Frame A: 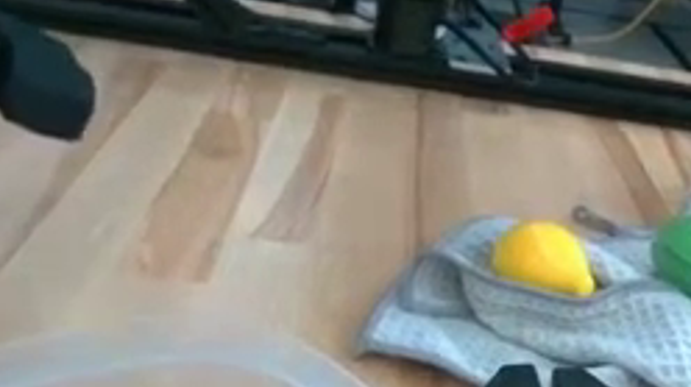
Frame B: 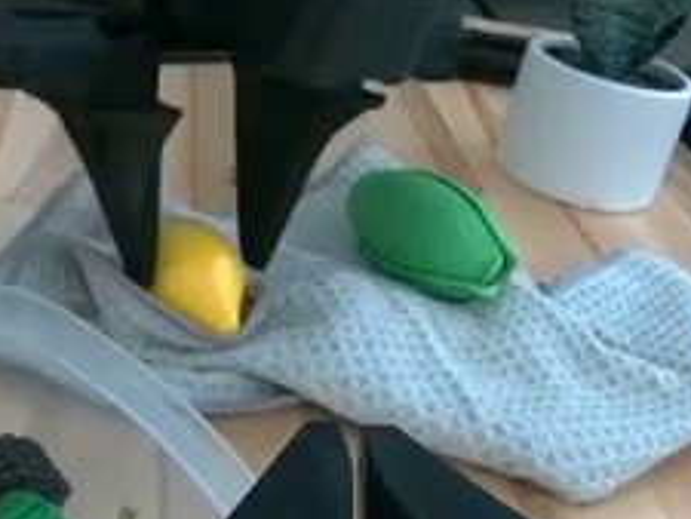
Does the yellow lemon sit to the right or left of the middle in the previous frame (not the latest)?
right
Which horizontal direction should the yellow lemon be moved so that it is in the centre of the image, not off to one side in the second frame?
right
